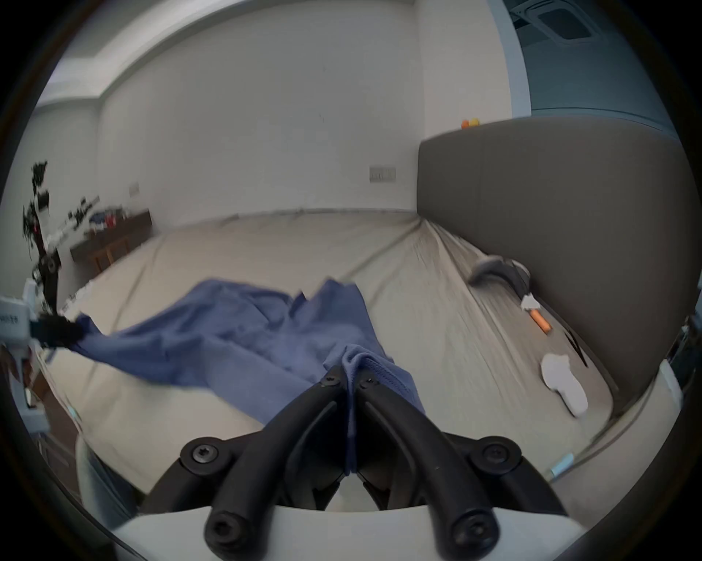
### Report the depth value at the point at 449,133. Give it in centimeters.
About 73.3 cm

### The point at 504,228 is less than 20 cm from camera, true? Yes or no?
No

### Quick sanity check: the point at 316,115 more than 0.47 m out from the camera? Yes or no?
Yes

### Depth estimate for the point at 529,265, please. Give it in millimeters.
About 425 mm

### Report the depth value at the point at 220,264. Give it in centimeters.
About 63.8 cm

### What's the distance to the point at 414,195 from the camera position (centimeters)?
About 133.2 cm

